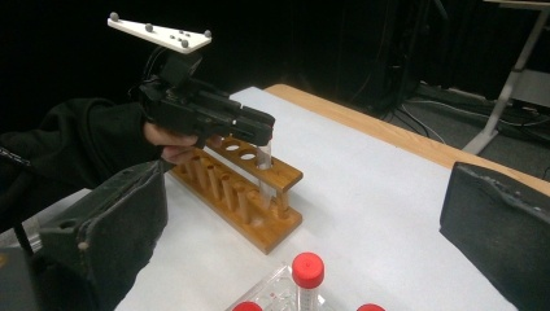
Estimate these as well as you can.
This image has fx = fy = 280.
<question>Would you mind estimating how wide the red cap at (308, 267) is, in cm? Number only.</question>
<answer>2.0</answer>
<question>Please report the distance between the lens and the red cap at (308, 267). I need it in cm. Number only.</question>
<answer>18.1</answer>
